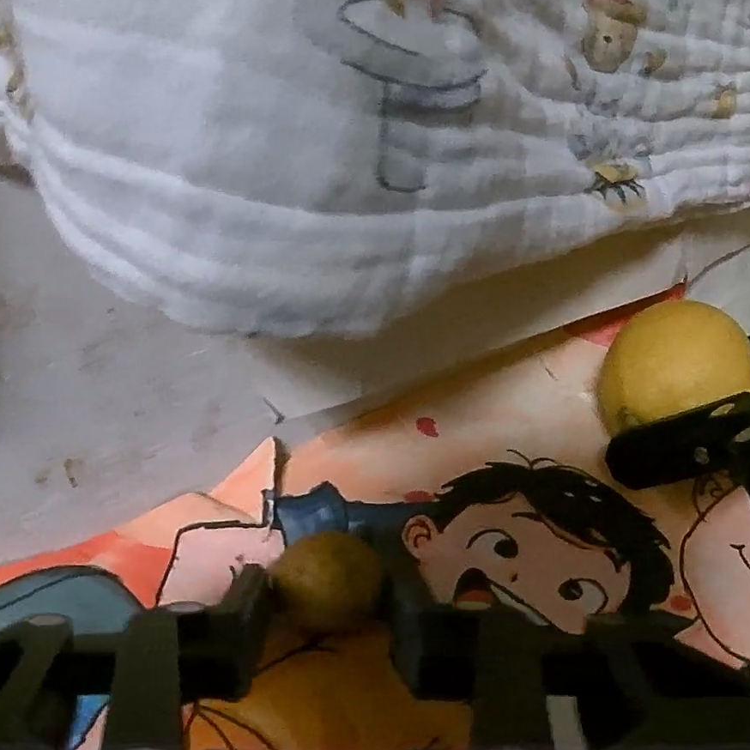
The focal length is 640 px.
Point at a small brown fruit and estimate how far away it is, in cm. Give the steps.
Position in the image: (326, 579)
Endpoints: (283, 605), (381, 557)
Apparent size = √((381 − 283)² + (605 − 557)²) = 109 px
Real size ≈ 2.7 cm
Depth = focal length × real size ÷ apparent size = 640 × 2.7 ÷ 109 = 15.9 cm
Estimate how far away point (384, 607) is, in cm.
15.4
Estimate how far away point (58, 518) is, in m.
0.17
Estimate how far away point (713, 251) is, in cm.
24.3
